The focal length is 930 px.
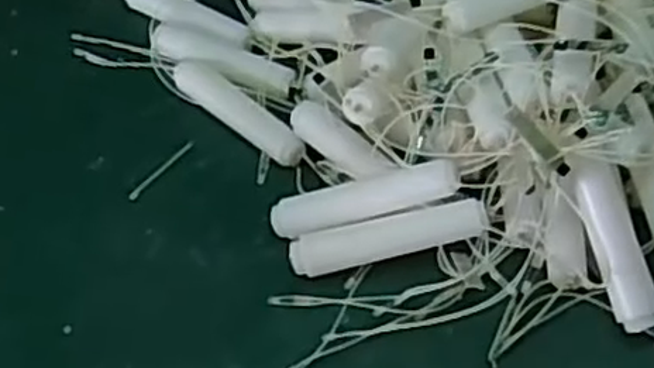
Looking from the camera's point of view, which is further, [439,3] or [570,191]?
[439,3]

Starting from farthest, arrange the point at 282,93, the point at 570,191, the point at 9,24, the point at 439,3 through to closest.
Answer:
the point at 9,24, the point at 282,93, the point at 439,3, the point at 570,191

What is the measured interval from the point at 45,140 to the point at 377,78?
0.194 meters

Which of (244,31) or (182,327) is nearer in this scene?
(182,327)

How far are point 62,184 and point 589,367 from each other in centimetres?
27.8

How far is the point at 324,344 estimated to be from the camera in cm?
40.2

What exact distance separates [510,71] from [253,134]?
0.464 ft

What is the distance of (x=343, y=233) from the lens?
418 mm

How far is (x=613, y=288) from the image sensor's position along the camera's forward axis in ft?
1.255

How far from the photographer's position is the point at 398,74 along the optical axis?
42.1cm

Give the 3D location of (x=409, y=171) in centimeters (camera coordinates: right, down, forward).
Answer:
(3.7, -0.6, 41.1)

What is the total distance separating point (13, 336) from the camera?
0.433 metres

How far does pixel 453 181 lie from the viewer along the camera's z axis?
0.407 m

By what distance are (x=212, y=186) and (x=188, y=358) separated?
9.6 centimetres

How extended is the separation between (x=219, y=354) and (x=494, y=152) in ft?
0.485

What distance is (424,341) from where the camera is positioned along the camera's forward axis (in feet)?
1.300

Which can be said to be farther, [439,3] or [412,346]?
[439,3]

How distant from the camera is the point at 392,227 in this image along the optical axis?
416 mm

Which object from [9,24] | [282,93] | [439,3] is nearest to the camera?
[439,3]

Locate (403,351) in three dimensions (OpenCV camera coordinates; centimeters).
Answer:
(3.3, 7.2, 39.6)

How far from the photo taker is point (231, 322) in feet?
1.373

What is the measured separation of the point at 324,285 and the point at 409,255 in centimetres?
4.1

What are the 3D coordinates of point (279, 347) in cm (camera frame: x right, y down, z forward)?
(-2.0, 7.1, 40.7)
